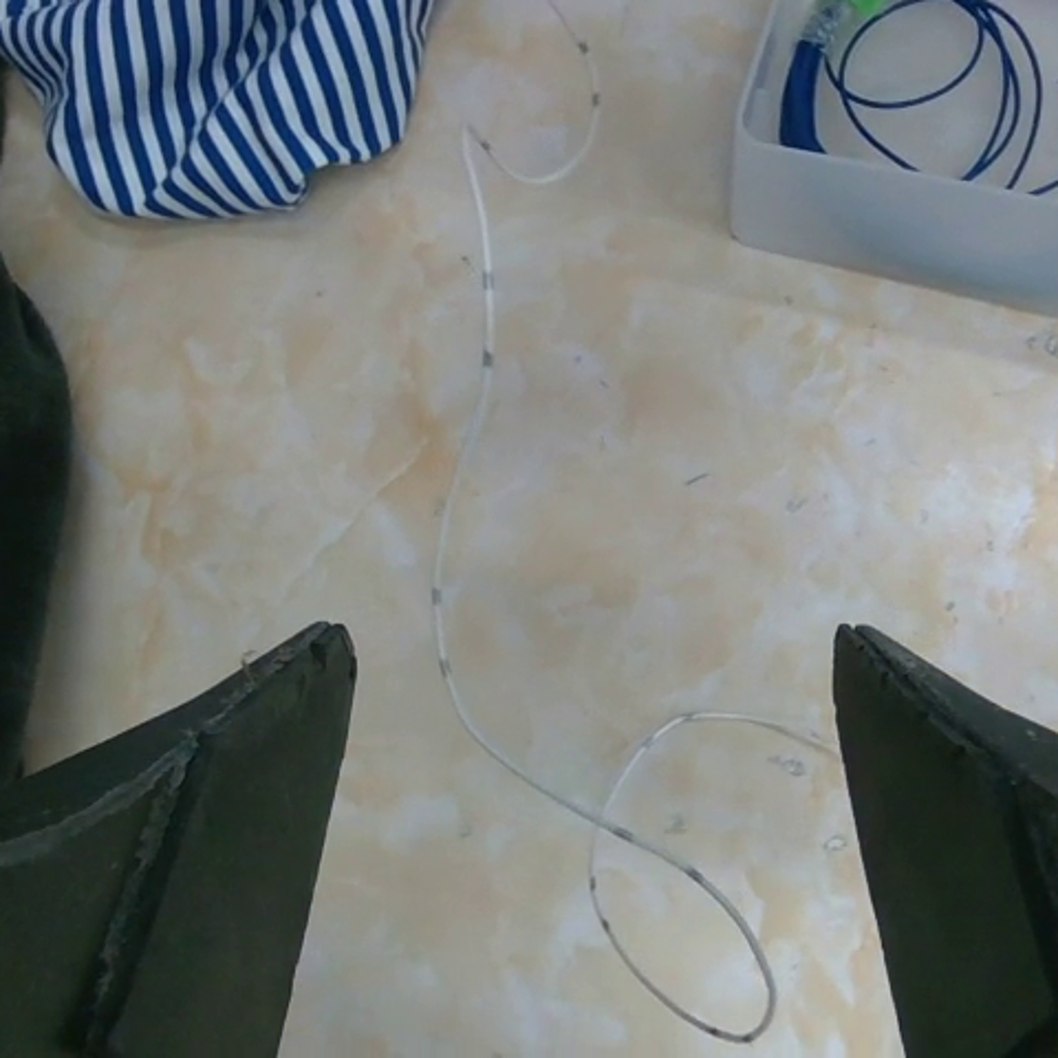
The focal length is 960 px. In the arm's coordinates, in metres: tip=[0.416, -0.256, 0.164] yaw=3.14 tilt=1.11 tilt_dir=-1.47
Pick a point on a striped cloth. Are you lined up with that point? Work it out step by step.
Striped cloth: at (208, 98)
Where the gripper would land if lowered straight down: (684, 701)
Gap right in the image ≈ -0.155 m
Gap up in the image ≈ 0.203 m
Image right, in the arm's axes = (cos(yaw), sin(yaw)) = (cos(3.14), sin(3.14)) = (-1.000, 0.002)
Image up, in the arm's axes = (-sin(yaw), cos(yaw)) = (-0.002, -1.000)
Move = gap right × image right + gap up × image up = -0.155 × (-1.000, 0.002) + 0.203 × (-0.002, -1.000) = (0.155, -0.203) m
New position = tip + move = (0.416, -0.256) + (0.155, -0.203) = (0.571, -0.459) m
Distance to move = √(0.155² + (-0.203)²) = 0.255 m
Lined up (within 0.02 m)? 0.255 ≥ 0.02, so no
